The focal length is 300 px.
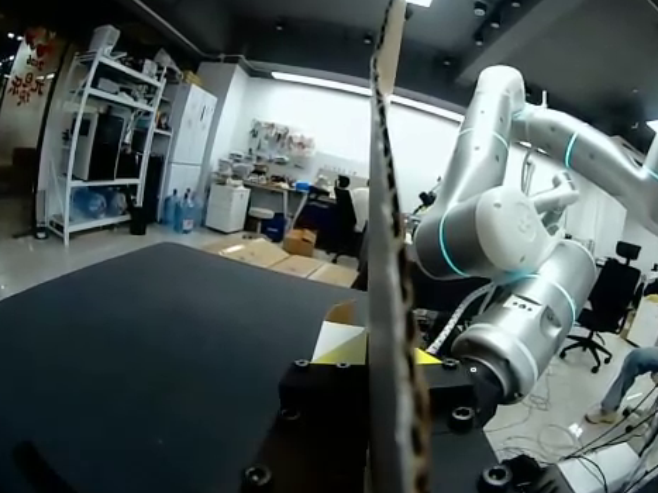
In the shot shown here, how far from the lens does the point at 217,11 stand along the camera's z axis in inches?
128.99

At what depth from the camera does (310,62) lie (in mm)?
4120

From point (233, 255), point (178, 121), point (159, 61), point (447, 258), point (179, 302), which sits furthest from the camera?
point (178, 121)

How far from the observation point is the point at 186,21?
118.66 inches

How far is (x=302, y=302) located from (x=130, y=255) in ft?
1.39

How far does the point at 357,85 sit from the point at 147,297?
4.85m

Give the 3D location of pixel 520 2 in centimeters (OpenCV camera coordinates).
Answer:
(167.6, -228.7, 161.3)

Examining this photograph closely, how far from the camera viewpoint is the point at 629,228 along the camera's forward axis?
3776 millimetres

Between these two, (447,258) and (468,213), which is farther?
(447,258)

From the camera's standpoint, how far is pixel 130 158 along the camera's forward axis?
2.83 m

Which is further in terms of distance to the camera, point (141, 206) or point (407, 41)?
point (407, 41)

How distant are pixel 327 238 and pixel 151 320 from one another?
12.761 feet

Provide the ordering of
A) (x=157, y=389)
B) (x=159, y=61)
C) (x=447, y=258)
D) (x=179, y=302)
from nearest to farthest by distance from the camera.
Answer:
1. (x=157, y=389)
2. (x=447, y=258)
3. (x=179, y=302)
4. (x=159, y=61)

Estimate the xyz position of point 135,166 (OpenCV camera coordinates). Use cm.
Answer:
(-237.4, -88.8, 295.9)

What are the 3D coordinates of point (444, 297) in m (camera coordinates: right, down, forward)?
(0.495, 0.230, 1.213)

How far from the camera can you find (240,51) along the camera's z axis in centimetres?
417.2

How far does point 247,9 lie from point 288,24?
0.77 metres

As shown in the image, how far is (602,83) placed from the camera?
2.31 metres

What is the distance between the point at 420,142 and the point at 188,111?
371.3cm

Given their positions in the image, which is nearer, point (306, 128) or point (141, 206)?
point (141, 206)

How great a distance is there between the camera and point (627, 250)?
1795 millimetres

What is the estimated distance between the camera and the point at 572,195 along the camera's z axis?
3.352 ft

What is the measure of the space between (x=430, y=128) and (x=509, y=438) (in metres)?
4.73
